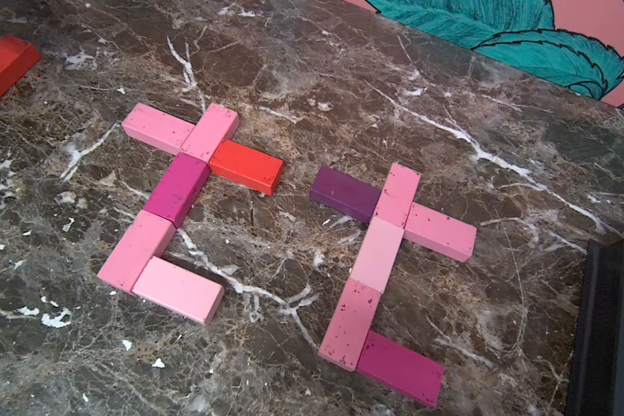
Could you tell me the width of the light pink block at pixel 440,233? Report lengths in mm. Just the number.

32

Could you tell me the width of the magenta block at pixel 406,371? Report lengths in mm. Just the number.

30

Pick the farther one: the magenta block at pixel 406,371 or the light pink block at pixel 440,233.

light pink block

